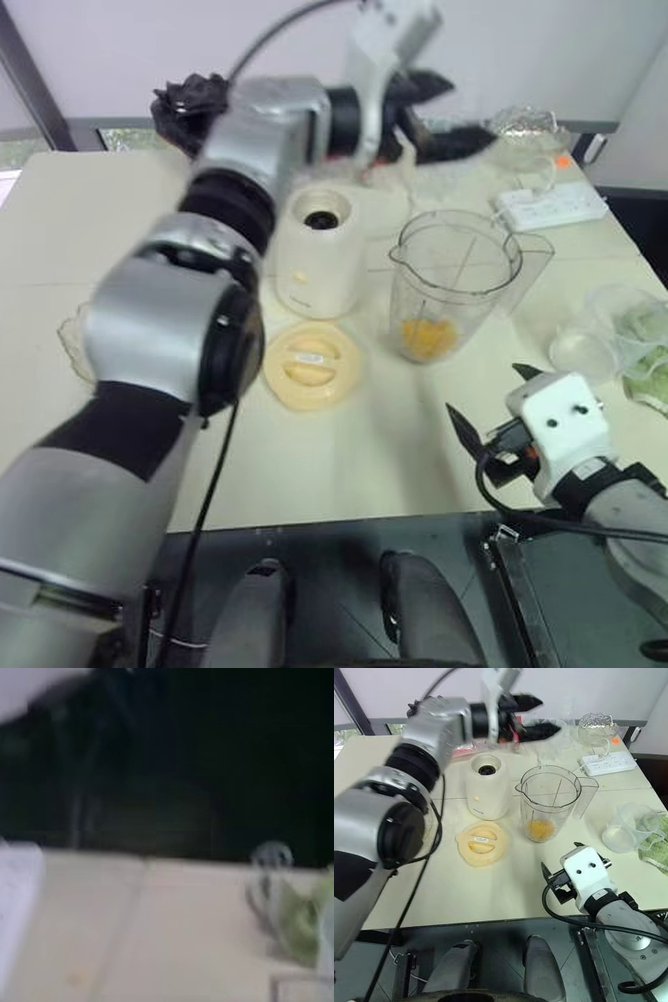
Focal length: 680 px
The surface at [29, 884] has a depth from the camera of 22.5in.
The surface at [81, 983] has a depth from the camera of 19.5in.
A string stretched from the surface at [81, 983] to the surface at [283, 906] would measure 6.6in.
